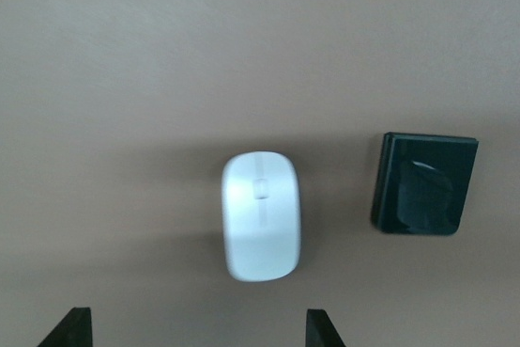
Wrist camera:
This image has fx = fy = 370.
<question>How long is the mouse at (x=260, y=185) in reality? No need to be exact.</question>
<answer>Approx. 111 mm</answer>
<question>Depth estimate for the mouse at (x=260, y=185), please. No need to be exact.</question>
<answer>Approx. 292 mm</answer>
<question>Find the true width of the mouse at (x=260, y=185). No need to be exact.</question>
<answer>Approx. 63 mm</answer>
